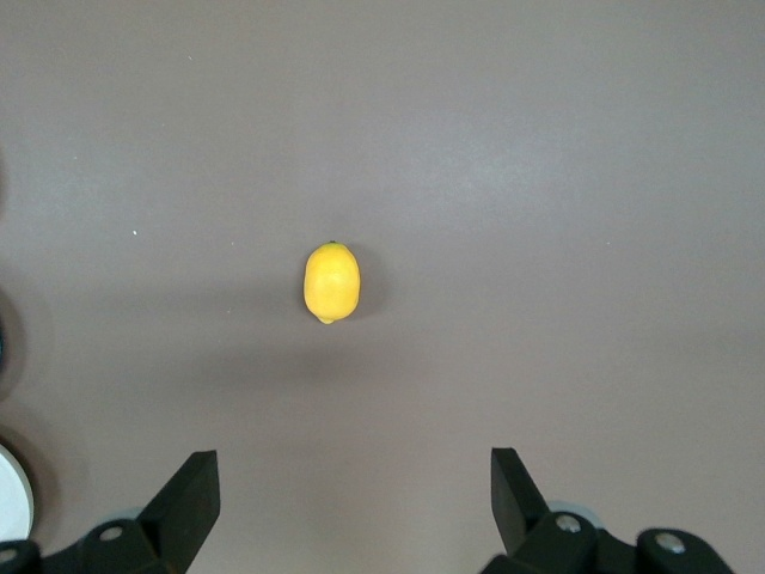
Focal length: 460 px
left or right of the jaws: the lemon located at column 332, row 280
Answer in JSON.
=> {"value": "left"}
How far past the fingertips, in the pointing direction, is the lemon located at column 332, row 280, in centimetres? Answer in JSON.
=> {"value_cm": 32.9}
